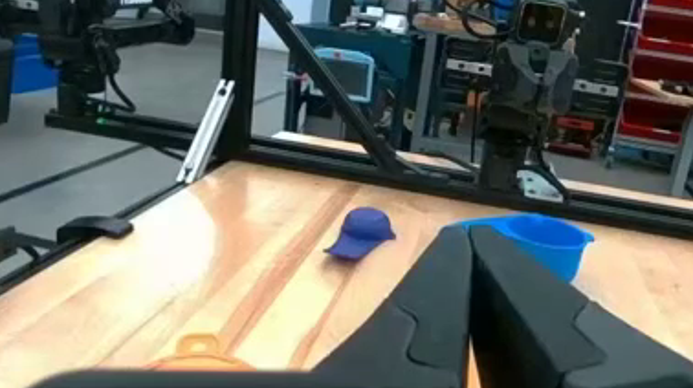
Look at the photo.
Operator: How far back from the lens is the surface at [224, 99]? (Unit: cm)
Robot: 77.1
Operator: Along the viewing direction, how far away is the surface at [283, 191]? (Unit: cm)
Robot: 72.5
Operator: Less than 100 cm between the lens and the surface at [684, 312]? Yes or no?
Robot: yes
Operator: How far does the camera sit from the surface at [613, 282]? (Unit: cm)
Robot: 57.2
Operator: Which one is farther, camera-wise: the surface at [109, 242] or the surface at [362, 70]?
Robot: surface at [362, 70]
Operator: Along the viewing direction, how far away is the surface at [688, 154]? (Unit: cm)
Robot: 319.1
